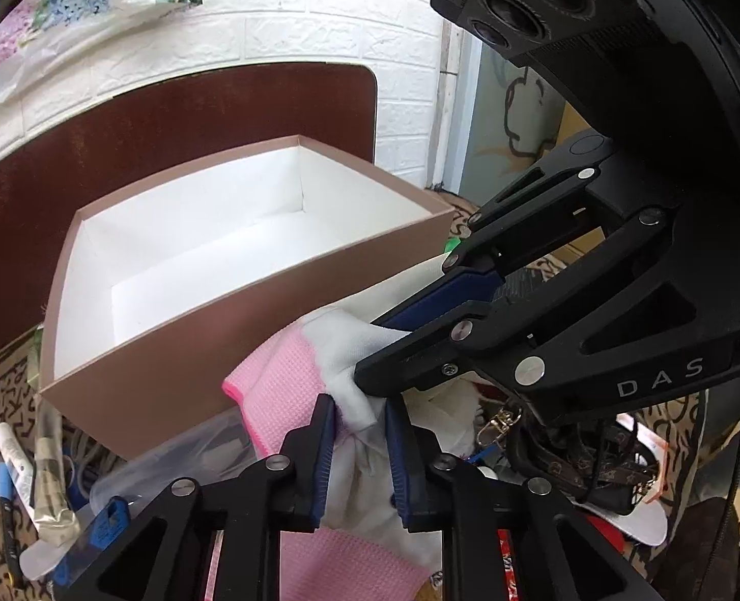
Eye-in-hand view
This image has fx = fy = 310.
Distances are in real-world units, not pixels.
- How far from the spot at 272,70 is the spot at 359,171? No need to be exact. Tell me briefly.
- I'd say 0.18 m.
- Please compare the spot at 191,452 and the spot at 469,118 and say which is nearer to the camera. Tell me briefly.
- That would be the spot at 191,452.
- What distance separates the spot at 281,156 from the spot at 469,118? No need to be exact. Tell me briefly.
- About 0.43 m apart.
- Identify whichever of the spot at 272,70 and the spot at 281,156 lies farther from the camera. Tell me briefly.
- The spot at 281,156.
- Quick one: the spot at 359,171 nearer the lens than the spot at 324,311? (Y/N)
- N
- So how far away from us is the spot at 522,495 in this picture? No need to be exact. Tell me briefly.
- Looks like 0.06 m.
